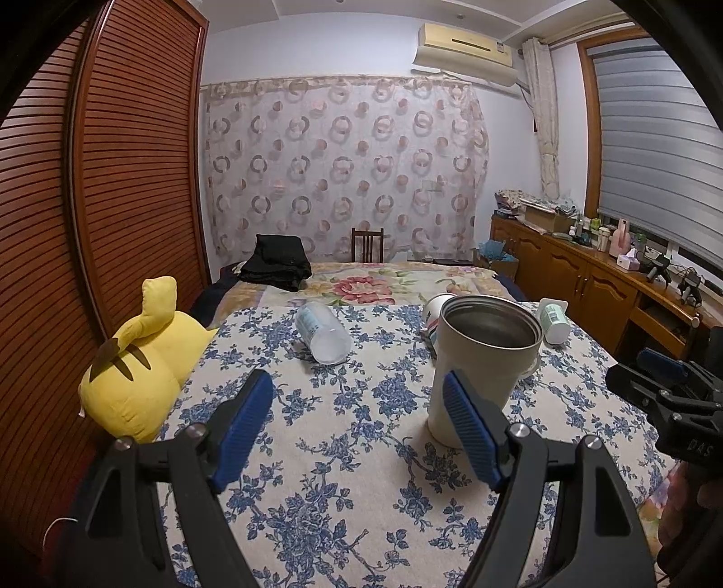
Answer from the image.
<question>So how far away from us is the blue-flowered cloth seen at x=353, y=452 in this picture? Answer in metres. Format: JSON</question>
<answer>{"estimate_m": 0.237}</answer>
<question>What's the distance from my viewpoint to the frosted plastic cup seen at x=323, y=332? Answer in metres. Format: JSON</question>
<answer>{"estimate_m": 0.346}</answer>
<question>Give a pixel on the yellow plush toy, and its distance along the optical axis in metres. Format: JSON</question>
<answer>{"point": [139, 367], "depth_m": 0.444}</answer>
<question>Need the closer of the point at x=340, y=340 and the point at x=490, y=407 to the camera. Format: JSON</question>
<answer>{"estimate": "point at x=490, y=407"}</answer>
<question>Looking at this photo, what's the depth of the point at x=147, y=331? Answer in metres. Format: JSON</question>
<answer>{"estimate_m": 0.495}</answer>
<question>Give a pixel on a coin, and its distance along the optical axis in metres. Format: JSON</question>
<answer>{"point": null, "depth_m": null}</answer>
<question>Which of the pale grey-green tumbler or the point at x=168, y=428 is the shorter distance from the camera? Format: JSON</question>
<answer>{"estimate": "pale grey-green tumbler"}</answer>
